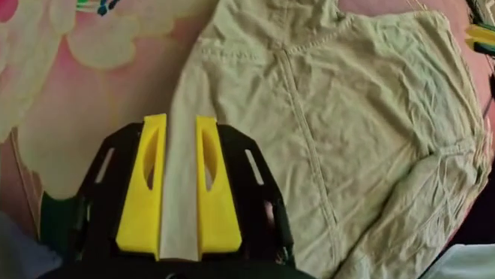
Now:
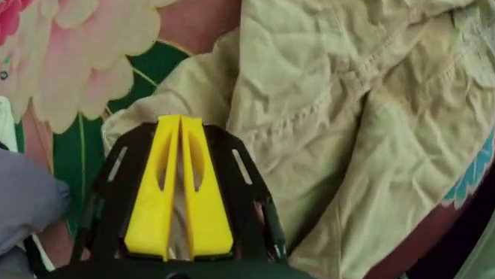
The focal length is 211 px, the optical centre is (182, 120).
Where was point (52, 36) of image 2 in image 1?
[57, 61]
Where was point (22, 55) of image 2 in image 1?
[10, 59]
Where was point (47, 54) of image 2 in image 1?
[47, 83]
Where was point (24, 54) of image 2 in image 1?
[13, 60]
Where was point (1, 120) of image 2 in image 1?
out of view
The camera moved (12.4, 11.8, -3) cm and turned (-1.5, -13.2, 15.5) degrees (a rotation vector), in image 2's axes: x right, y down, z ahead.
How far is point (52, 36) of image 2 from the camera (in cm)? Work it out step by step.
Same point in image 1: (57, 61)
Lens distortion: too large to triangulate
Depth: about 37.3 cm
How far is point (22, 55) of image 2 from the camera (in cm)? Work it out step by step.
Same point in image 1: (10, 59)
Lens distortion: too large to triangulate
Depth: about 42.1 cm
